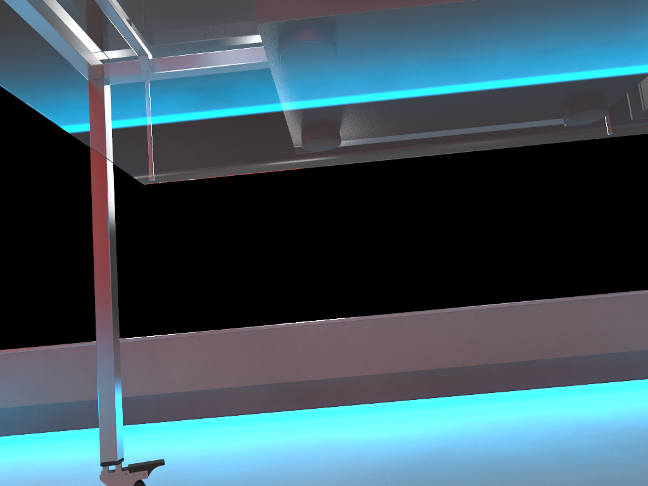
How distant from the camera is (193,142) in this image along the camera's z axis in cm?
69

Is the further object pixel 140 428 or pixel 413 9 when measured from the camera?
pixel 140 428

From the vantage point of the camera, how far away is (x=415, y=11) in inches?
17.6

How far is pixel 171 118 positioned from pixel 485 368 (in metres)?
1.33

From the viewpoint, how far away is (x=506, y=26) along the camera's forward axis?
48 centimetres

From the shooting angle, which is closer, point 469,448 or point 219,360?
point 469,448

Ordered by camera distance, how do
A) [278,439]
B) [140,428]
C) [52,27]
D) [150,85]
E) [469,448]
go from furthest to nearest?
[140,428] > [278,439] > [469,448] > [150,85] > [52,27]

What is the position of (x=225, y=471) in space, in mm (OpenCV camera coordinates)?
(-173, 402, 986)

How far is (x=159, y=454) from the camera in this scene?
3.90 feet

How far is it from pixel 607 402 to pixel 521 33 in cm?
110

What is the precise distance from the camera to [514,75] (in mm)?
586

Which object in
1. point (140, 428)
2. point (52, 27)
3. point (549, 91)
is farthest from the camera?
point (140, 428)

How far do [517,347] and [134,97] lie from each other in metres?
1.22

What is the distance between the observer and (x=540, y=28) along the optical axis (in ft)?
1.61

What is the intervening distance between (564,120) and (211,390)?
4.24 feet

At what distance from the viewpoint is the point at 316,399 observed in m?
1.67

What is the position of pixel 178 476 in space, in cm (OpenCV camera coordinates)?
(-26, 41, 99)

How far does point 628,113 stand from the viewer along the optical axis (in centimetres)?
74

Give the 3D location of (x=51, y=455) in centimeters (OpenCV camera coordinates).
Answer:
(-63, 49, 130)

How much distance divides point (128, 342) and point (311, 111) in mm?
1102

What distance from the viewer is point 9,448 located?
1452 millimetres

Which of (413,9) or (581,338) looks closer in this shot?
(413,9)

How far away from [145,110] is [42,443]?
1251 mm
